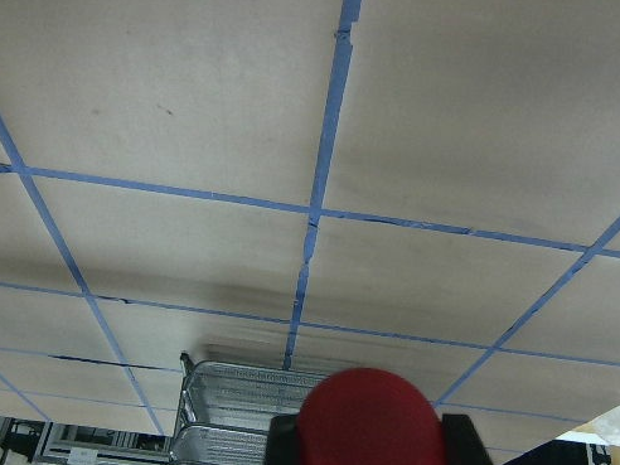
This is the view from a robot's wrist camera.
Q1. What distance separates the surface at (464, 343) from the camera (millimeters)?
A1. 688 mm

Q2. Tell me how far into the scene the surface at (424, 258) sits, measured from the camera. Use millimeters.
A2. 533 mm

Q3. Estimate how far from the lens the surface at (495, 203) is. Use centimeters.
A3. 45.2 cm

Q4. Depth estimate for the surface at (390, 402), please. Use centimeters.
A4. 14.2 cm

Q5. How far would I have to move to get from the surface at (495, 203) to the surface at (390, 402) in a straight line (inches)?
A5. 13.4 in

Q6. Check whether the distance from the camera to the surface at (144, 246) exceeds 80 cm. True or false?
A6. false

